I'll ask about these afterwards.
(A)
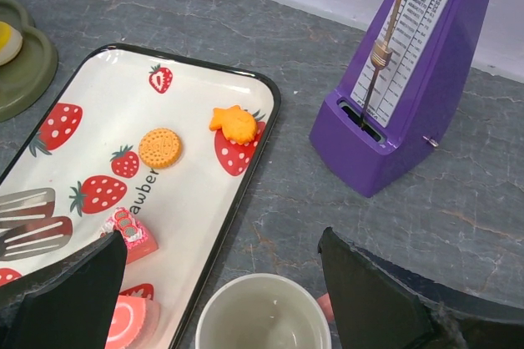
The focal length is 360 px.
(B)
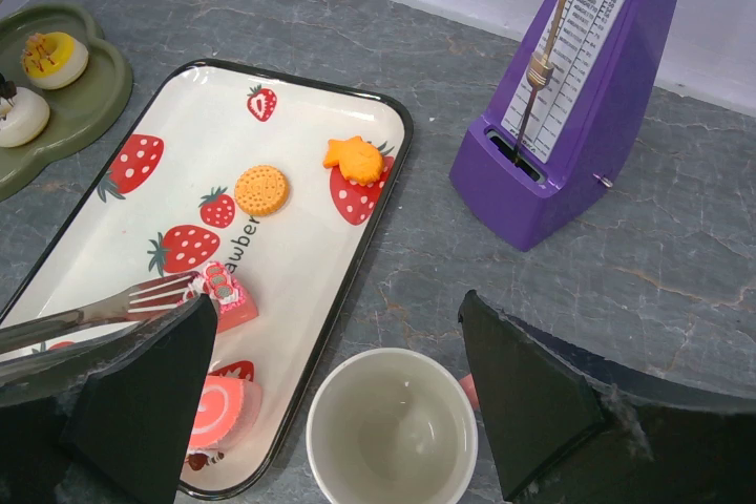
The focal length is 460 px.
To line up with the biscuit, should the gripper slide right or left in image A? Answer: Left.
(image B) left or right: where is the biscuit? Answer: Left.
